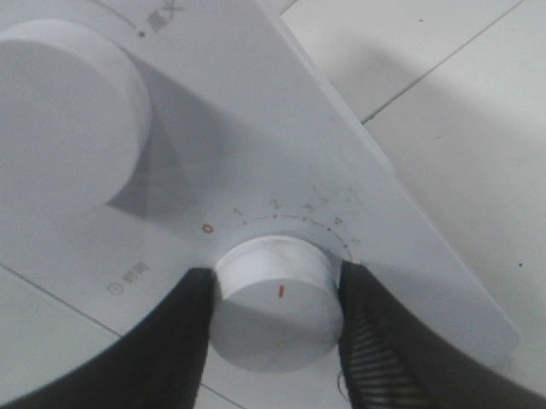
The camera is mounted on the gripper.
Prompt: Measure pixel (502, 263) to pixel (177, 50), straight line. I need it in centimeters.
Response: About 18 centimeters.

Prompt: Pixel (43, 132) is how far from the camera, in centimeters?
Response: Its depth is about 8 centimeters.

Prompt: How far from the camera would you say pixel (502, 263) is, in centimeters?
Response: Close to 20 centimeters.

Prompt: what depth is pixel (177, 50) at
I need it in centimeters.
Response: 9 centimeters from the camera.

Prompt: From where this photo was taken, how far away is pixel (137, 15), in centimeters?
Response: Looks like 9 centimeters.

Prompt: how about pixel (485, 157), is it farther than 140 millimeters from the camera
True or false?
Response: true

